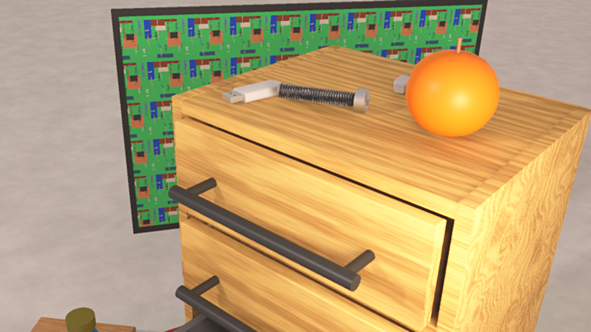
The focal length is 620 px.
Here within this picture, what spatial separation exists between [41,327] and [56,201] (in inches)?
16.69

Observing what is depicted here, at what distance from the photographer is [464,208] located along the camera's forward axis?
351mm

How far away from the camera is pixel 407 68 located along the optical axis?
22.66 inches

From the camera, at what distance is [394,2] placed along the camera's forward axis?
0.890m

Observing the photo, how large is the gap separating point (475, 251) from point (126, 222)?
3.046 ft

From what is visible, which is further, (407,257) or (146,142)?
(146,142)

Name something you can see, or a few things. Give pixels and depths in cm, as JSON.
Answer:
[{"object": "USB stick", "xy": [252, 91], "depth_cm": 48.4}, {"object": "bolt", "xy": [326, 96], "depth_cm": 47.1}]

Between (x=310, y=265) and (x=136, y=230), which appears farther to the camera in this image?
(x=136, y=230)

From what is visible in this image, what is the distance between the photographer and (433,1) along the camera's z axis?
2.971ft

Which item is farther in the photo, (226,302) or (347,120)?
(226,302)

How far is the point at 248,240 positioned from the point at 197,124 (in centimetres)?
9.6

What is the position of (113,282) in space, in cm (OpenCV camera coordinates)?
(-30.1, 19.2, 102.8)

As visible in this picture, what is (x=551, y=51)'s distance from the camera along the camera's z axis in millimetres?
2368

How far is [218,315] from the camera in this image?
1.536 ft

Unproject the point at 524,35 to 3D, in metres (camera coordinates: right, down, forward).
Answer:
(0.945, -0.537, 2.571)

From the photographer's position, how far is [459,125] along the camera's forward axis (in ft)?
1.352

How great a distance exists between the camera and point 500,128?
1.491 feet

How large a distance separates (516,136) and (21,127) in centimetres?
142.3
